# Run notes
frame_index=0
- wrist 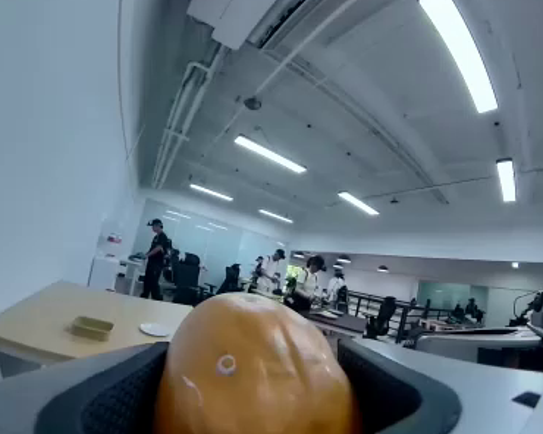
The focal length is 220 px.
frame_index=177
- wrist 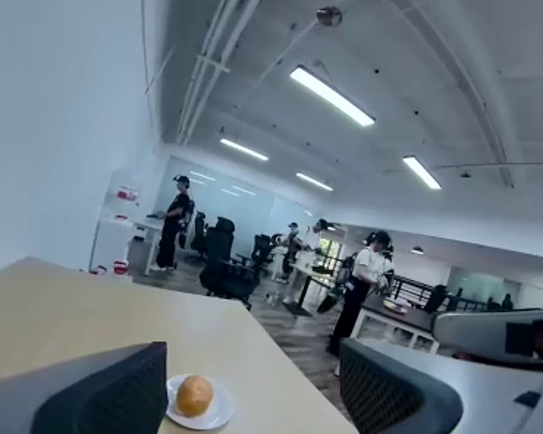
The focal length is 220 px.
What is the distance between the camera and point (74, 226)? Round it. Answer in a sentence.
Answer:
In this image, the depth of point (74, 226) is roughly 1.0 m.
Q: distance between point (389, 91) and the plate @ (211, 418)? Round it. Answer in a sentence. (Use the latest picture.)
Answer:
As the crow flies, point (389, 91) to the plate @ (211, 418) is 3.7 m.
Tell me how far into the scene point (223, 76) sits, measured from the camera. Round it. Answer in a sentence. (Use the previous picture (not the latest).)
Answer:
Looking through the camera, point (223, 76) is about 2.7 m away.
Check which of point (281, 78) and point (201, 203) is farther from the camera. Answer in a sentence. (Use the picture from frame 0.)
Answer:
Between point (281, 78) and point (201, 203), the greater distance from the camera belongs to point (201, 203).
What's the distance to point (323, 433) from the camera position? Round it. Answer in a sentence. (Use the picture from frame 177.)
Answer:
Point (323, 433) is at a depth of 0.3 m.
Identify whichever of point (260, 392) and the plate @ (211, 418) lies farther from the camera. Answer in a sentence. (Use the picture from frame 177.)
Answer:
Checking point (260, 392) against the plate @ (211, 418), the farther from the camera turns out to be point (260, 392).
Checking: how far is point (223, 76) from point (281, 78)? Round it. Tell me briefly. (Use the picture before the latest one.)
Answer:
Straight-line distance, point (223, 76) to point (281, 78): 0.8 m.
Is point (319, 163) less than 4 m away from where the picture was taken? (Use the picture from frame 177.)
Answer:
No.
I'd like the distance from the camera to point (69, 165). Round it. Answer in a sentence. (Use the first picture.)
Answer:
The camera depth at point (69, 165) is 0.9 m.
